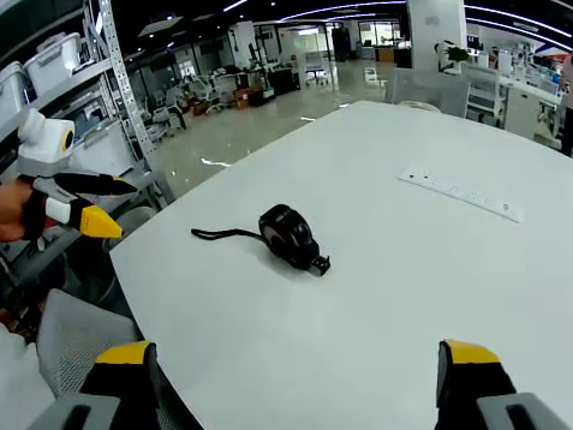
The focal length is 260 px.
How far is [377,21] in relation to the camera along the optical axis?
4.560m

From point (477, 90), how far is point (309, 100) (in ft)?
9.426

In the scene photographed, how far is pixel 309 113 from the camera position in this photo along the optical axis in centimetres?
358.8

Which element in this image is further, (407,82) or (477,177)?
(407,82)

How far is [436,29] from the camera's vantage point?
3.466 m

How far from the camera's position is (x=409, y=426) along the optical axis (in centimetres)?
17.3

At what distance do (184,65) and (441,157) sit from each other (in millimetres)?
6554

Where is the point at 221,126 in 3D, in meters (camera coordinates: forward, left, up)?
(3.951, 1.082, 1.464)

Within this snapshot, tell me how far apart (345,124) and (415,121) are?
0.261 m

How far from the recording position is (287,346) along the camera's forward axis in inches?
11.31

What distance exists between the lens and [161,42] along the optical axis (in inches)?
183.04

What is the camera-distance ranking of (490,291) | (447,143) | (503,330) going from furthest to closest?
(447,143) > (490,291) > (503,330)

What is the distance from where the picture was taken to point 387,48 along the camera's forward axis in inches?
190.68

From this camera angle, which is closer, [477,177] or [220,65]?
[477,177]

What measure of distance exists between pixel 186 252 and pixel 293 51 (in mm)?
6093

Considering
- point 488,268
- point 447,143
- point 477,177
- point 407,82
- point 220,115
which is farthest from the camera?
point 220,115

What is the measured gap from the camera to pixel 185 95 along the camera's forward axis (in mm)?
4927

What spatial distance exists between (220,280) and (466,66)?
3363mm

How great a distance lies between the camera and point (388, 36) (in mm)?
4655

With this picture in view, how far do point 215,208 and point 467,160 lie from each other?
65.8 cm

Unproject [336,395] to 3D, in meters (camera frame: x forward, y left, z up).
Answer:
(0.225, -0.053, -0.199)

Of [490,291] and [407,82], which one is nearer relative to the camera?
[490,291]

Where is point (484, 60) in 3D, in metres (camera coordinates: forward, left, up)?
(3.180, -3.851, 3.160)
